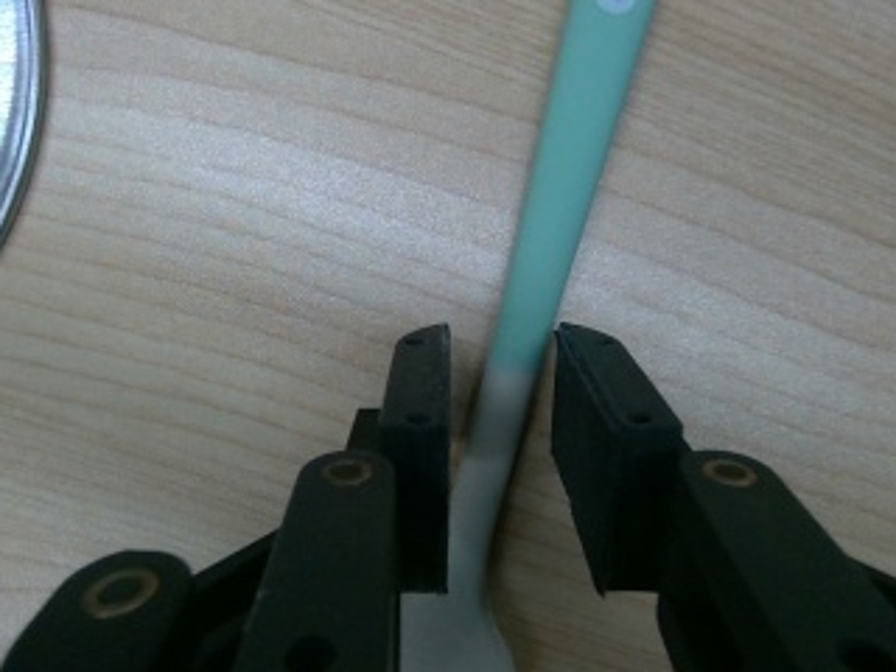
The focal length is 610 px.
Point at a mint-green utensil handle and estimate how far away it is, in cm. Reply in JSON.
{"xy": [564, 189], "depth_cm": 10.8}
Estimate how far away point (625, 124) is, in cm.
11.3
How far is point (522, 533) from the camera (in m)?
0.118
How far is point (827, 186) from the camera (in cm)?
11.2
